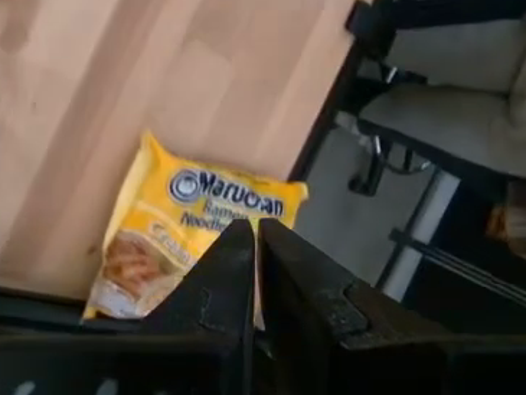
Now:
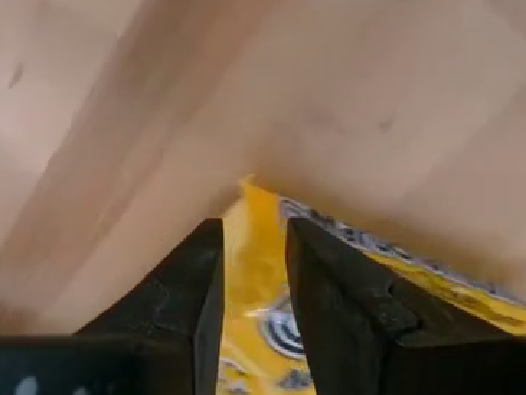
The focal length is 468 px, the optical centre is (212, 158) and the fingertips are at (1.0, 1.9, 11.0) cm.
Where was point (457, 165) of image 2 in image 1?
[219, 118]
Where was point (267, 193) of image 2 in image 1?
[156, 143]
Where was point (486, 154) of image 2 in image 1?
[228, 112]
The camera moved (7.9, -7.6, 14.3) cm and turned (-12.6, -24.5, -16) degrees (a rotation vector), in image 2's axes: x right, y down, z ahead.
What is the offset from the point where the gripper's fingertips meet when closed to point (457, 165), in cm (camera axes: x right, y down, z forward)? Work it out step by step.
Match in image 1: (219, 118)
Lens distortion: small
Corrected for the turn = (219, 118) rotated by (12.6, 24.5, 16) degrees = (467, 35)
Parallax in y = 35 - 165 = -130 px
Pixels from centre = 35 - 158 = -123 px
Depth = (focal length * move down - pixels from centre * move ahead) / parallax = (468 * (-7.6) - (-123) * 14.3) / (-130) = (-3556.8 - (-1758.9)) / (-130) = -1797.9 / (-130) = 13.8 cm
Right of the camera = (x - centre x) * depth / focal length = (457 - 212) * 13.8 / 468 = 7.2 cm
Down from the camera = (y - centre y) * depth / focal length = (165 - 158) * 13.8 / 468 = 0.2 cm
From the fingertips = (right, down, depth) - fingertips = (7.2, 0.2, 13.8) - (1.0, 1.9, 11.0) = (6.2, -1.7, 2.8) cm
Between the fingers? no
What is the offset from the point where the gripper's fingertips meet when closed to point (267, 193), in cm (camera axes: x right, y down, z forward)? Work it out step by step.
Match in image 1: (156, 143)
Lens distortion: small
Corrected for the turn = (156, 143) rotated by (12.6, 24.5, 16) degrees = (383, 48)
Parallax in y = 48 - 193 = -145 px
Pixels from centre = 48 - 158 = -110 px
Depth = (focal length * move down - pixels from centre * move ahead) / parallax = (468 * (-7.6) - (-110) * 14.3) / (-145) = (-3556.8 - (-1573)) / (-145) = -1983.8 / (-145) = 13.7 cm
Right of the camera = (x - centre x) * depth / focal length = (267 - 212) * 13.7 / 468 = 1.6 cm
Down from the camera = (y - centre y) * depth / focal length = (193 - 158) * 13.7 / 468 = 1.0 cm
From the fingertips = (right, down, depth) - fingertips = (1.6, 1.0, 13.7) - (1.0, 1.9, 11.0) = (0.6, -0.9, 2.7) cm
Between the fingers? no
